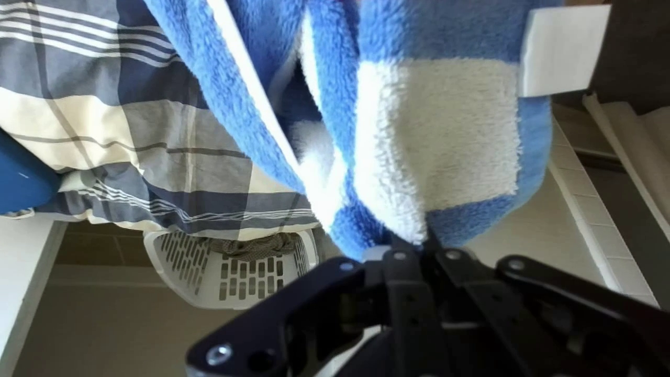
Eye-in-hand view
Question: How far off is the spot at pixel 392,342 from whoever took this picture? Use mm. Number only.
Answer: 83

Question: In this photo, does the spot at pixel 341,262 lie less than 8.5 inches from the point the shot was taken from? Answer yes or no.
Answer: Yes.

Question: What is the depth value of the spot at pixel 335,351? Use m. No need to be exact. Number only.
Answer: 0.11

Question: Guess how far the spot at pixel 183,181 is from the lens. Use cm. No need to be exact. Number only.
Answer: 54

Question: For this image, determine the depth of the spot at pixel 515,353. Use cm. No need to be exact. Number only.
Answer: 8

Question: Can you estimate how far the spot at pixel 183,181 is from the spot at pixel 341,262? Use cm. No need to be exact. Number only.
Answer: 47

